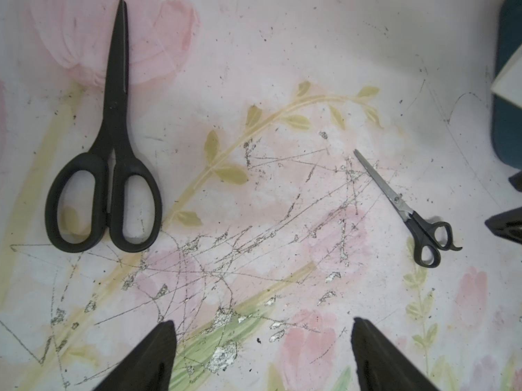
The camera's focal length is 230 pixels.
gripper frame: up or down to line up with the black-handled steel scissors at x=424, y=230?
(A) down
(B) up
(A) down
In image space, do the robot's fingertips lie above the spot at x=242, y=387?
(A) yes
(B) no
(A) yes
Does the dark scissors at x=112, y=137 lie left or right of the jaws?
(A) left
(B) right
(A) left
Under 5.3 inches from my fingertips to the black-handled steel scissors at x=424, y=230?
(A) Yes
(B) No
(B) No
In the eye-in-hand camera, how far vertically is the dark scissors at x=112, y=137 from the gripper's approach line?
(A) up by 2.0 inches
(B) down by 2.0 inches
(A) up by 2.0 inches
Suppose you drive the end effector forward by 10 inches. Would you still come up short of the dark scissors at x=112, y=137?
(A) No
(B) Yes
(A) No
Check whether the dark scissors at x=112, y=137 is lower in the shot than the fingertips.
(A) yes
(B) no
(B) no
